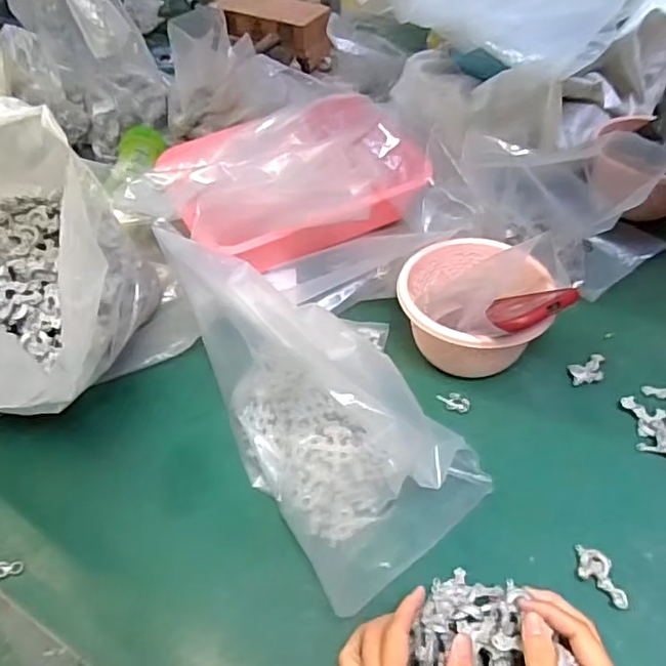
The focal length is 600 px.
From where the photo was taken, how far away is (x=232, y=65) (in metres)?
0.869

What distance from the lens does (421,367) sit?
0.631 meters

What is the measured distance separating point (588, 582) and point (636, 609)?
1.46 inches

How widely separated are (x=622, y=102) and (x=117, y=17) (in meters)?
0.670

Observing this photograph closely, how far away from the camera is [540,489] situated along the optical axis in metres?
0.532

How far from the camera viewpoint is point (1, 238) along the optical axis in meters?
0.593

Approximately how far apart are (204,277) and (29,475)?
0.242 m

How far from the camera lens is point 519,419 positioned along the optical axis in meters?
0.585

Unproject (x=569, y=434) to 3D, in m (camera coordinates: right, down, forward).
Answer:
(0.223, 0.096, 0.570)

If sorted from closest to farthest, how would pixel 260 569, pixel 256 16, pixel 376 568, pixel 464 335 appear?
1. pixel 376 568
2. pixel 260 569
3. pixel 464 335
4. pixel 256 16

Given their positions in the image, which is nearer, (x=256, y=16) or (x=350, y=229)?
(x=350, y=229)

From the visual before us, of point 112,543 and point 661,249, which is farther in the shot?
point 661,249

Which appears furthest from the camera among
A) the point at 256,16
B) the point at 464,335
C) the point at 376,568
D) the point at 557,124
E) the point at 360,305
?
the point at 256,16

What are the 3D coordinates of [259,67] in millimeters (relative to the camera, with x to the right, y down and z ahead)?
(-106, -386, 875)

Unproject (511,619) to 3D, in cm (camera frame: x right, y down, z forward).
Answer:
(11.7, 18.8, 39.5)

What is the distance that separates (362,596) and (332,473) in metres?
0.114

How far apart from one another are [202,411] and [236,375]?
2.21 inches

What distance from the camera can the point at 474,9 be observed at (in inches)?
31.49

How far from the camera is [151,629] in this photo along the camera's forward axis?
1.538 ft

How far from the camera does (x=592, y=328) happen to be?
667mm

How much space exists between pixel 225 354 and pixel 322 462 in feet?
0.479

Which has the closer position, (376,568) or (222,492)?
(376,568)

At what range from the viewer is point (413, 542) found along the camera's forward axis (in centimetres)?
46.7
